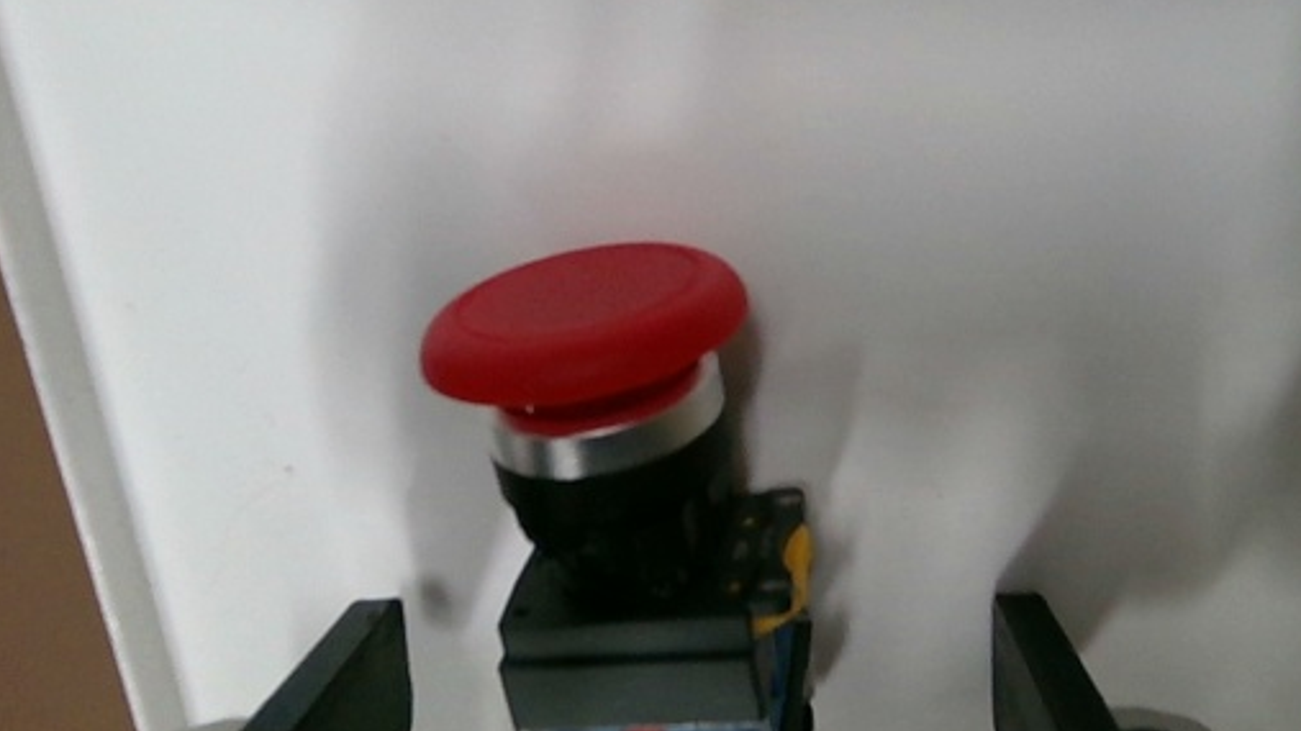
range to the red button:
11.3cm
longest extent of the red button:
3.9cm
